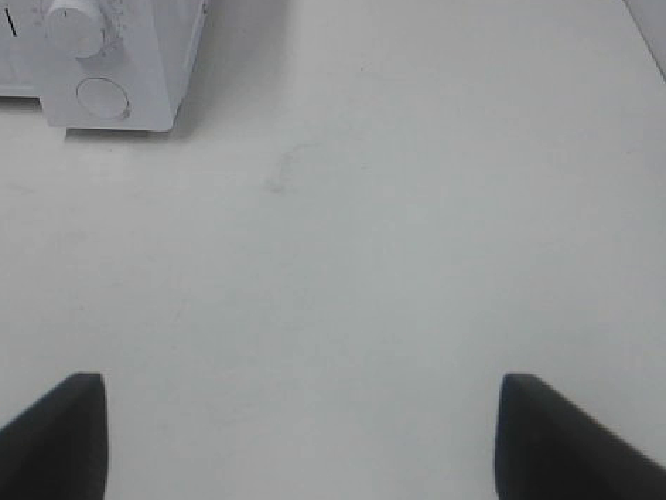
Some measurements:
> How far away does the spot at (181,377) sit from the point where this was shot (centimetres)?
39.5 centimetres.
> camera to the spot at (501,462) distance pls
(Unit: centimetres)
12.2 centimetres.
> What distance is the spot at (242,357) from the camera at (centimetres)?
40.5 centimetres.
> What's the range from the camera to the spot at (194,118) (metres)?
0.552 metres.
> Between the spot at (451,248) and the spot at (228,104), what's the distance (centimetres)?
22.2 centimetres.
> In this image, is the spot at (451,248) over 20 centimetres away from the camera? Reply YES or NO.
YES.
